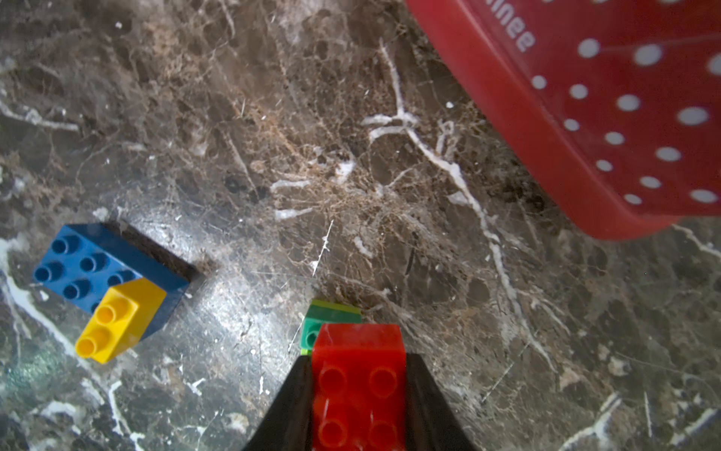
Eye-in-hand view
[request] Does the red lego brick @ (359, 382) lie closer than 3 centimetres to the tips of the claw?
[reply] Yes
